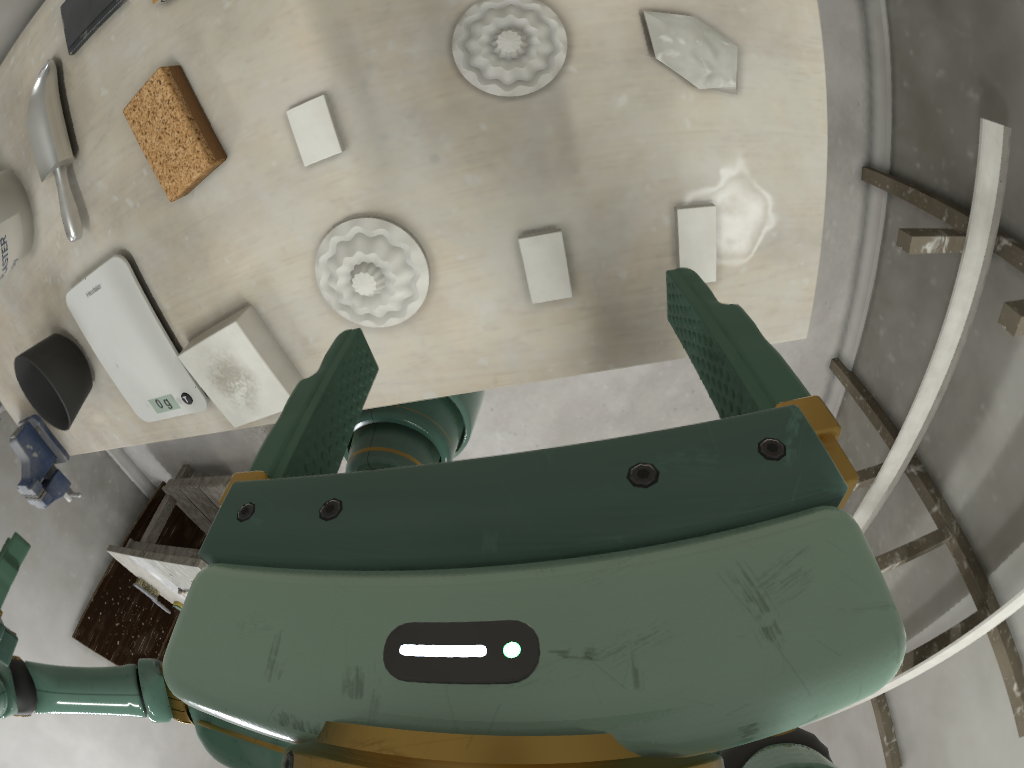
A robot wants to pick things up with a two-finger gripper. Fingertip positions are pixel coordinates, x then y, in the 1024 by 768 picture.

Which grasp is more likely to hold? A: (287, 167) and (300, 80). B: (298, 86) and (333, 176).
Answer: B

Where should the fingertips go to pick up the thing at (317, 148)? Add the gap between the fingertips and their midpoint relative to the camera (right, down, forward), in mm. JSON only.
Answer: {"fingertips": [[287, 142], [349, 116]], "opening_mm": 57, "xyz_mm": [-151, -198, 270]}

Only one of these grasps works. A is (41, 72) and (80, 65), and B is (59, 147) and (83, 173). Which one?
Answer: B

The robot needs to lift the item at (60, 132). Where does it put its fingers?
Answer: [[53, 185], [84, 154]]

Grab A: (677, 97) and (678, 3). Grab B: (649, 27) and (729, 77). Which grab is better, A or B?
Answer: A

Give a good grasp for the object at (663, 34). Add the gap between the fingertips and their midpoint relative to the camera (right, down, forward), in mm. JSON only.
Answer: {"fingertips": [[692, 5], [694, 102]], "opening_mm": 79, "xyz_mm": [132, -240, 227]}

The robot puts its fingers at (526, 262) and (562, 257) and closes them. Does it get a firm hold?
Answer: No

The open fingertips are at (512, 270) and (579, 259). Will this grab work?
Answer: Yes

